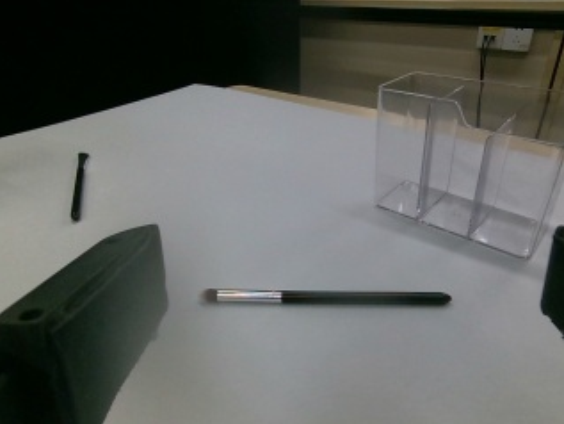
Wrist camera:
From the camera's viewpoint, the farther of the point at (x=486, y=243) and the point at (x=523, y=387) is the point at (x=486, y=243).
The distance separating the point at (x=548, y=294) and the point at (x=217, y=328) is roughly 18.2 cm.
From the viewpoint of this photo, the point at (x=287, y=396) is 18.8 cm away.
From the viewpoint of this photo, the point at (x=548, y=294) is 8.4 cm away.
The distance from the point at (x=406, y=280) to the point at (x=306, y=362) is 8.8 cm.
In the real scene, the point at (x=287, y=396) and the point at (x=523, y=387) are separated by 11.4 cm, point to point.
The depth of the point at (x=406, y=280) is 24.6 cm.
